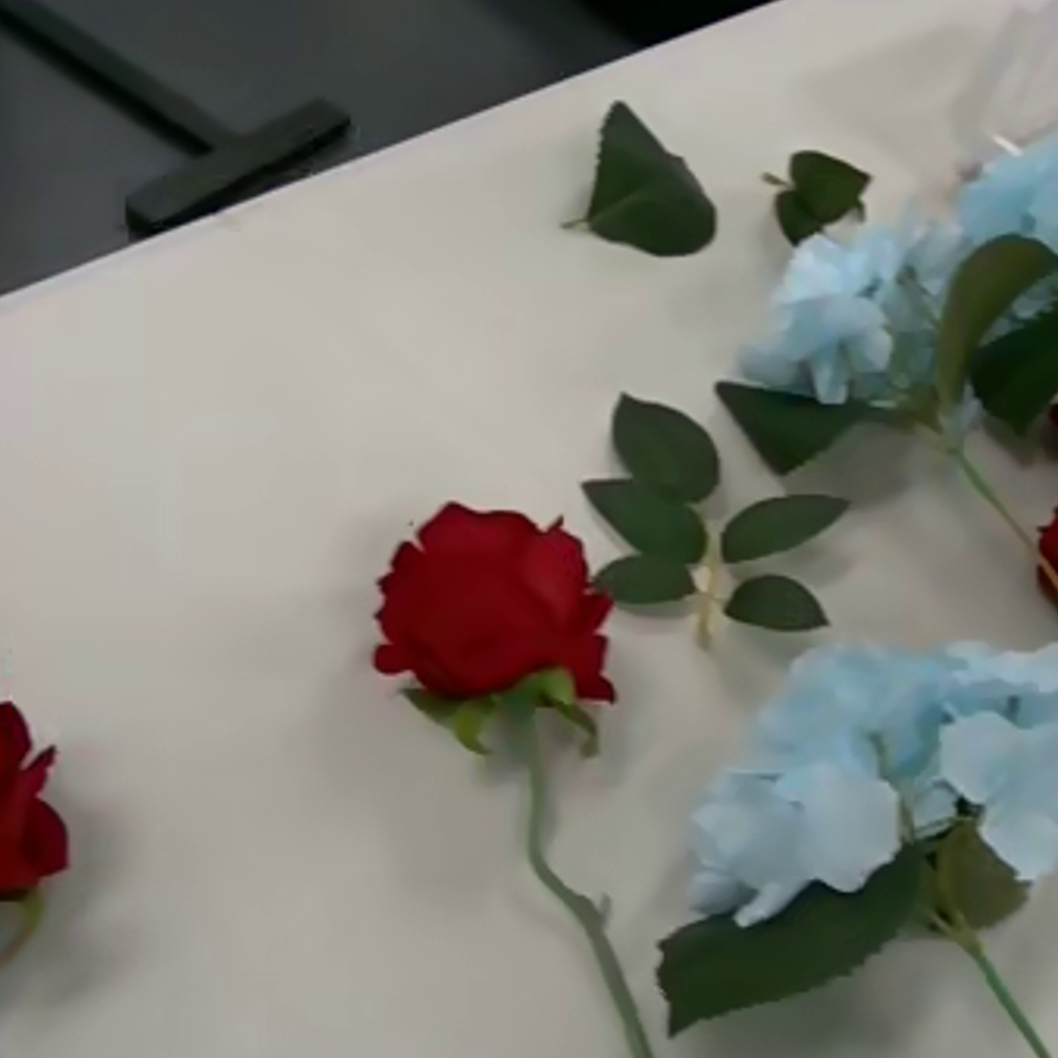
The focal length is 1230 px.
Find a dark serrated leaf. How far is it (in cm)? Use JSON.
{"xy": [705, 968], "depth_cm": 37.6}
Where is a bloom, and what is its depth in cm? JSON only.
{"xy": [464, 608], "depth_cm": 41.4}
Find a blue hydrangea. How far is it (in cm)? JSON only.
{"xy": [846, 759], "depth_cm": 41.4}
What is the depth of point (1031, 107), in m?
0.86
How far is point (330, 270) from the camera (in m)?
0.56
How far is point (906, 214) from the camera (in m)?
0.78
